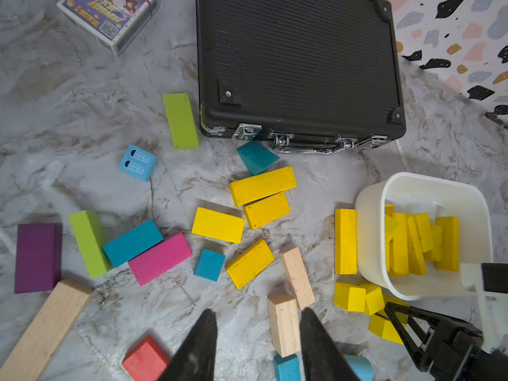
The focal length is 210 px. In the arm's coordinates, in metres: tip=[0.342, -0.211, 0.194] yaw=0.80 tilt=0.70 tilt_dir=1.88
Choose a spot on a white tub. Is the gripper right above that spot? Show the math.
White tub: at (416, 193)
Going straight down, the gripper lands at: (207, 263)
Offset right in the image ≈ 0.368 m
Offset up in the image ≈ 0.093 m
Image right, in the arm's axes = (cos(yaw), sin(yaw)) = (cos(0.80), sin(0.80)) = (0.697, 0.717)
Image up, in the arm's axes = (-sin(yaw), cos(yaw)) = (-0.717, 0.697)
Move = offset right × image right + offset up × image up = 0.368 × (0.697, 0.717) + 0.093 × (-0.717, 0.697) = (0.190, 0.329) m
Target = tip + move = (0.342, -0.211) + (0.190, 0.329) = (0.532, 0.118) m
Length of the move = √(0.190² + 0.329²) = 0.380 m
Lined up (within 0.02 m)? 0.380 ≥ 0.02, so no
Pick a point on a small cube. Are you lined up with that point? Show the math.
Small cube: at (139, 162)
Going straight down, the gripper lands at: (207, 263)
Offset right in the image ≈ -0.076 m
Offset up in the image ≈ 0.105 m
Image right, in the arm's axes = (cos(yaw), sin(yaw)) = (cos(0.80), sin(0.80)) = (0.697, 0.717)
Image up, in the arm's axes = (-sin(yaw), cos(yaw)) = (-0.717, 0.697)
Move = offset right × image right + offset up × image up = -0.076 × (0.697, 0.717) + 0.105 × (-0.717, 0.697) = (-0.128, 0.019) m
Target = tip + move = (0.342, -0.211) + (-0.128, 0.019) = (0.214, -0.192) m
Length of the move = √((-0.128)² + 0.019²) = 0.129 m
Lined up (within 0.02 m)? 0.129 ≥ 0.02, so no
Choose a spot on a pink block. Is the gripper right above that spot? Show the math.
Pink block: at (164, 256)
Going straight down, the gripper lands at: (207, 263)
Offset right in the image ≈ -0.046 m
Offset up in the image ≈ 0.010 m
Image right, in the arm's axes = (cos(yaw), sin(yaw)) = (cos(0.80), sin(0.80)) = (0.697, 0.717)
Image up, in the arm's axes = (-sin(yaw), cos(yaw)) = (-0.717, 0.697)
Move = offset right × image right + offset up × image up = -0.046 × (0.697, 0.717) + 0.010 × (-0.717, 0.697) = (-0.039, -0.026) m
Target = tip + move = (0.342, -0.211) + (-0.039, -0.026) = (0.303, -0.237) m
Length of the move = √((-0.039)² + (-0.026)²) = 0.047 m
Lined up (within 0.02 m)? 0.047 ≥ 0.02, so no
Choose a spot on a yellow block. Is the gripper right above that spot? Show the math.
Yellow block: at (253, 188)
Going straight down, the gripper lands at: (207, 263)
Offset right in the image ≈ 0.056 m
Offset up in the image ≈ 0.085 m
Image right, in the arm's axes = (cos(yaw), sin(yaw)) = (cos(0.80), sin(0.80)) = (0.697, 0.717)
Image up, in the arm's axes = (-sin(yaw), cos(yaw)) = (-0.717, 0.697)
Move = offset right × image right + offset up × image up = 0.056 × (0.697, 0.717) + 0.085 × (-0.717, 0.697) = (-0.022, 0.099) m
Target = tip + move = (0.342, -0.211) + (-0.022, 0.099) = (0.320, -0.112) m
Length of the move = √((-0.022)² + 0.099²) = 0.101 m
Lined up (within 0.02 m)? 0.101 ≥ 0.02, so no
